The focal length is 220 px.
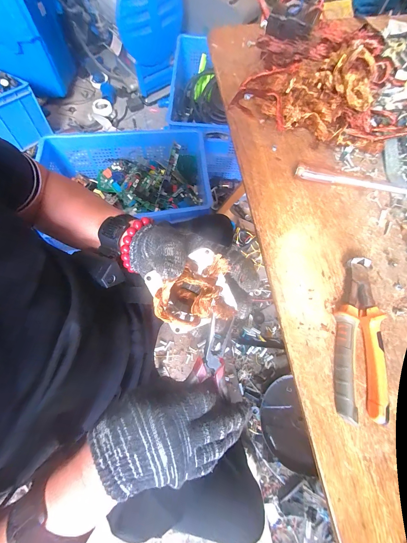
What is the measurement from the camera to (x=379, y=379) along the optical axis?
0.258 meters

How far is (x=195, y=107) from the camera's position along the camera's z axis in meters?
1.110

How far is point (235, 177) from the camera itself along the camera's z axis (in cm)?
115.7

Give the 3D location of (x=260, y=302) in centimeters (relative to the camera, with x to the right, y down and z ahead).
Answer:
(26.9, 14.8, 105.2)

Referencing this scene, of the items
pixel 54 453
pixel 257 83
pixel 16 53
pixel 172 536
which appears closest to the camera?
pixel 54 453

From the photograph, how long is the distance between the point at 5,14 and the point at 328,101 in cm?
152.3

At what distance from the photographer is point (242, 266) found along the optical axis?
250mm

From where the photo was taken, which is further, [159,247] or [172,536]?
[172,536]

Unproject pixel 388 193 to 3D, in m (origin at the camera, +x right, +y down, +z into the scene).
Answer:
(0.297, -0.126, 0.363)

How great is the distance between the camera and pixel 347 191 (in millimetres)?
370

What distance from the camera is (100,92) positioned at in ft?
4.475

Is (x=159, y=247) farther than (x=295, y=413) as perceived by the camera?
No

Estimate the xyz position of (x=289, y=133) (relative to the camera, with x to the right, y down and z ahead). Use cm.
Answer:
(15.4, -24.9, 40.8)

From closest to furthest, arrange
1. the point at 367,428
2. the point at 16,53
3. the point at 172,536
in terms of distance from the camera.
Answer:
the point at 367,428
the point at 172,536
the point at 16,53

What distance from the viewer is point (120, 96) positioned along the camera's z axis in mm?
1361

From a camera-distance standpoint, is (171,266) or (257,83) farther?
(257,83)

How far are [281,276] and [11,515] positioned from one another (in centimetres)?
36.7

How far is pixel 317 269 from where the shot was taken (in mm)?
326

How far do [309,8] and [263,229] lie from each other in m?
0.413

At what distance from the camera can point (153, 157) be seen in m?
0.942

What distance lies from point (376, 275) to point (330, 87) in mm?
316

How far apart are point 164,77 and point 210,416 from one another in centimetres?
161.4

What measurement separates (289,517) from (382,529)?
2.718 ft
